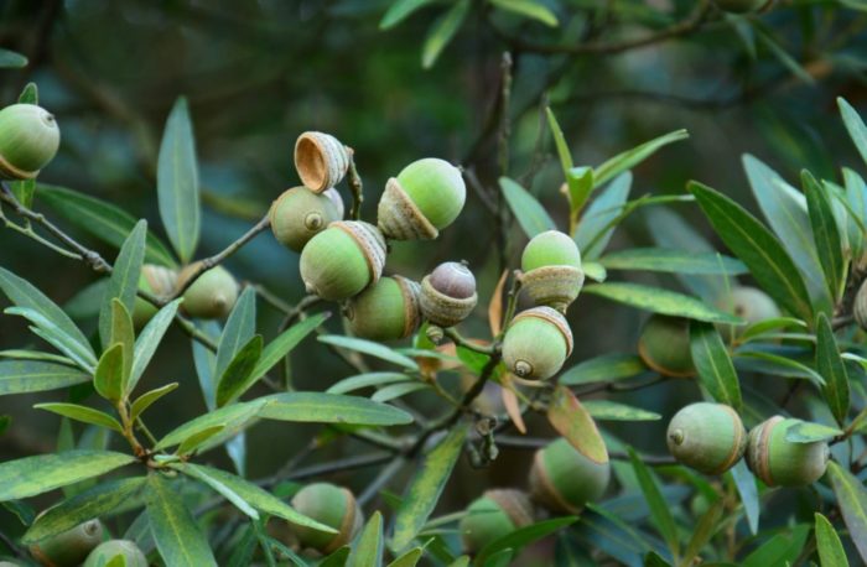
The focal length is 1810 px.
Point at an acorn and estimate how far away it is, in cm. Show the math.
Location: (343, 260)
Endpoints: (306, 286), (380, 233)
Size in the image = √((380 − 306)² + (286 − 233)²) = 91 px
Actual size ≈ 1.9 cm
Depth = focal length × actual size / size in the image = 1810 × 1.9 / 91 = 37.8 cm
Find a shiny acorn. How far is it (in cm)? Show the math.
Location: (421, 201)
Endpoints: (383, 232), (458, 170)
Size in the image = √((458 − 383)² + (232 − 170)²) = 97 px
Actual size ≈ 2.0 cm
Depth = focal length × actual size / size in the image = 1810 × 2.0 / 97 = 37.3 cm
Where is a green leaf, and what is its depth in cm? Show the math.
Location: (178, 182)
Endpoints: (177, 99), (182, 261)
Size in the image = √((182 − 177)² + (261 − 99)²) = 162 px
Actual size ≈ 4.1 cm
Depth = focal length × actual size / size in the image = 1810 × 4.1 / 162 = 45.8 cm
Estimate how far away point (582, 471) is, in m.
0.442
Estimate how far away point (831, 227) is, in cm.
41.2
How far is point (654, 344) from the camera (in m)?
0.437
